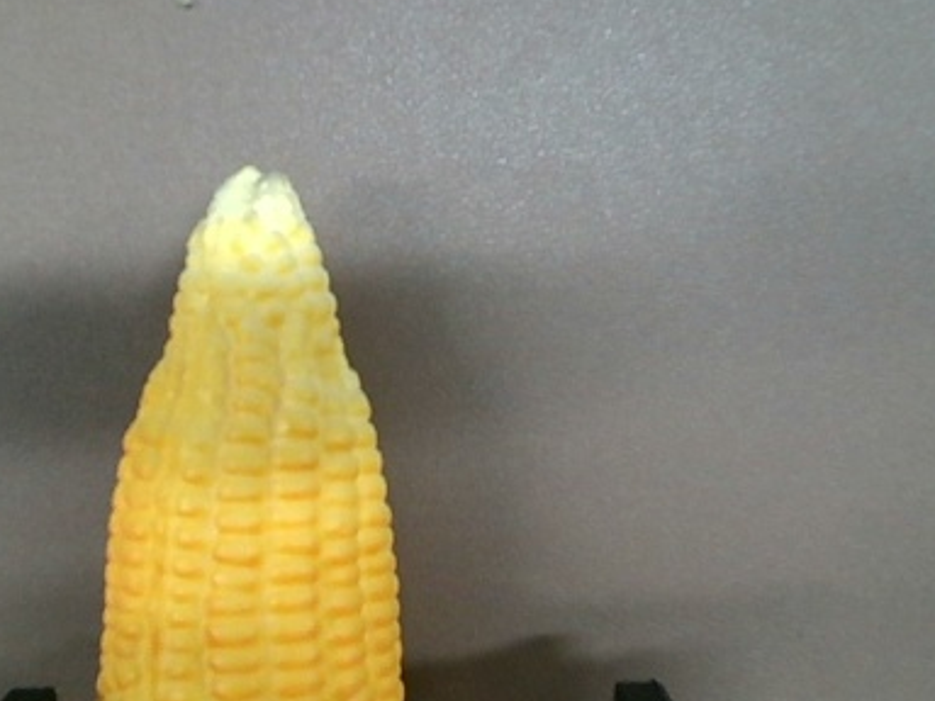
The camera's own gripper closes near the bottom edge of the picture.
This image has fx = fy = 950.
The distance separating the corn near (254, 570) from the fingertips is 5.2 centimeters.
